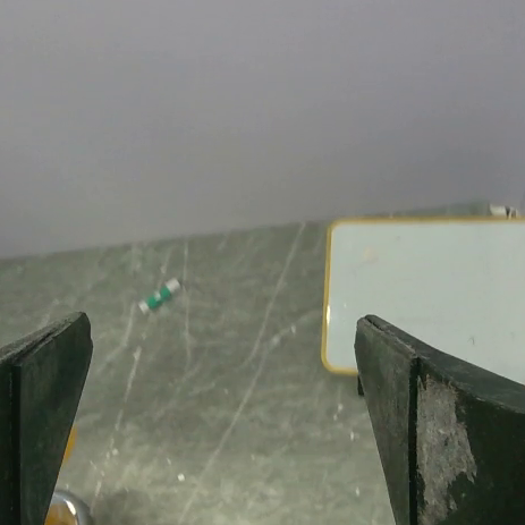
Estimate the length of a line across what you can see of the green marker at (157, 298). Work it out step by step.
Physical span ≈ 8.1 cm
Edges: (142, 310), (178, 282)
Span in the image = √((178 − 142)² + (310 − 282)²) = 46 px
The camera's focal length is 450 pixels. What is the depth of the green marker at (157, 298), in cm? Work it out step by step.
Depth = focal length × physical span / span in the image = 450 × 8.1 / 46 = 79.2 cm
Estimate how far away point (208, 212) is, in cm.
87.7
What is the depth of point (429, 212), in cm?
80.1
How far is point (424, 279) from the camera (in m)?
0.582
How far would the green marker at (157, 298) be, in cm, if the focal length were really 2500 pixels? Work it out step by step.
Depth = focal length × physical span / span in the image = 2500 × 8.1 / 46 = 440.2 cm
